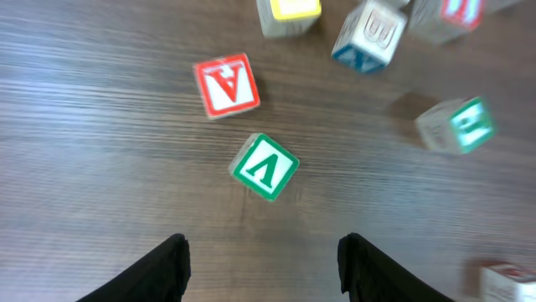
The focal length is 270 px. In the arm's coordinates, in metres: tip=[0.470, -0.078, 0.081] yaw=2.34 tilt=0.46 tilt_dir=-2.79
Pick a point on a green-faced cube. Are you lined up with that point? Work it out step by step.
Green-faced cube: at (263, 167)
Spot straight below the gripper: (240, 196)
Offset right in the picture ≈ 0.011 m
Offset up in the picture ≈ 0.023 m
Picture right, in the arm's axes = (cos(yaw), sin(yaw)) = (cos(2.34), sin(2.34)) = (-0.696, 0.718)
Picture up, in the arm's axes = (-sin(yaw), cos(yaw)) = (-0.718, -0.696)
Move = offset right * picture right + offset up * picture up = 0.011 * (-0.696, 0.718) + 0.023 * (-0.718, -0.696) = (-0.024, -0.008) m
New position = tip + move = (0.470, -0.078) + (-0.024, -0.008) = (0.446, -0.086) m
Length of the move = sqrt((-0.024)^2 + (-0.008)^2) = 0.025 m
Lined up (within 0.02 m)? 0.025 >= 0.02, so no
